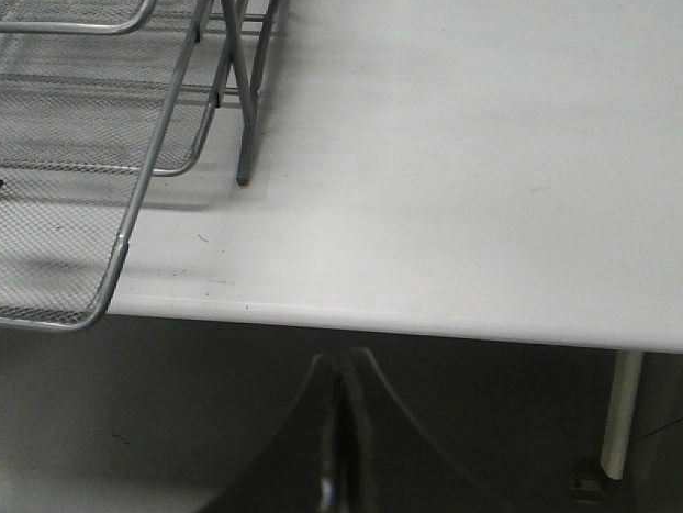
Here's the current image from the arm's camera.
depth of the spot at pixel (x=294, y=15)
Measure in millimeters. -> Roughly 557 mm.
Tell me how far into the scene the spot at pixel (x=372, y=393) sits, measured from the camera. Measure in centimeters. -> About 9.2 cm from the camera.
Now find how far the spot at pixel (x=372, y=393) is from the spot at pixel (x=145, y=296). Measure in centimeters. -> Looks like 35.1 cm.
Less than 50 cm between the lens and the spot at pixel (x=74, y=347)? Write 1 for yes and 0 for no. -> 0
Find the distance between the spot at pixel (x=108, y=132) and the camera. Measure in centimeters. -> 46.8 cm, roughly.
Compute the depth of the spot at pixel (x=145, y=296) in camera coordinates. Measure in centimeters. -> 40.9 cm, roughly.
